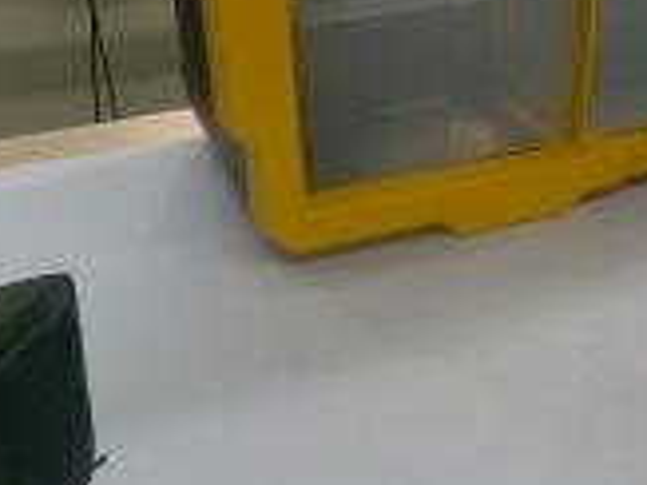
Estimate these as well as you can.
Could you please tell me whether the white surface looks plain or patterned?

Plain white

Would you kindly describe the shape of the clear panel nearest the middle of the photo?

It is roughly rectangular, with its top cut off by the edge of the photo.

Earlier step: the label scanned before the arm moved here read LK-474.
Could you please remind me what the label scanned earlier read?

The label scanned earlier read LK-474.

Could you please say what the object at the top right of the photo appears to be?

A case with clear panels

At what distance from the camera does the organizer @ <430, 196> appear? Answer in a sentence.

It's 32.6 cm away.

